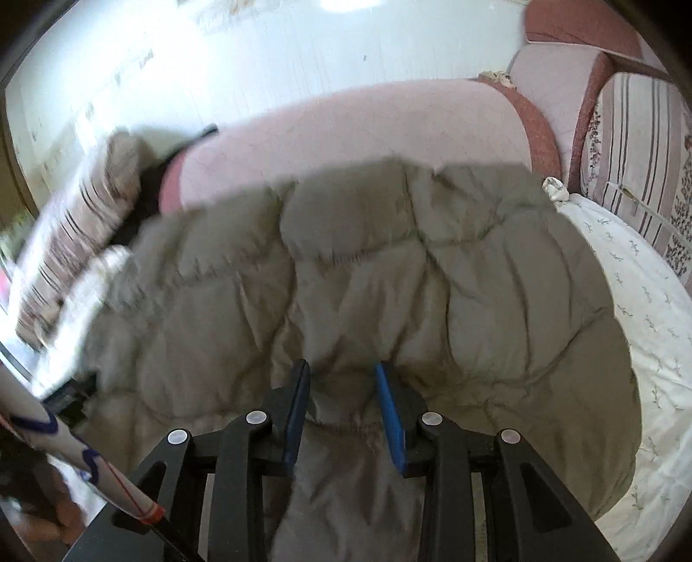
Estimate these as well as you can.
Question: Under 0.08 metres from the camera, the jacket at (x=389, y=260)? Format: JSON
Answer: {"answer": false}

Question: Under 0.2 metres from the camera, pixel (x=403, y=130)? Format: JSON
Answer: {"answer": false}

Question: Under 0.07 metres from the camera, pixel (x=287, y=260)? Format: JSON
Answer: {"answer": false}

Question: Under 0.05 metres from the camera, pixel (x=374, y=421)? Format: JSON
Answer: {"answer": false}

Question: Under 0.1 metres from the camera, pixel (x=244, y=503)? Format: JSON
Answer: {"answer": true}

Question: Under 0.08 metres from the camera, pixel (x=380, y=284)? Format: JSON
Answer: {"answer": false}

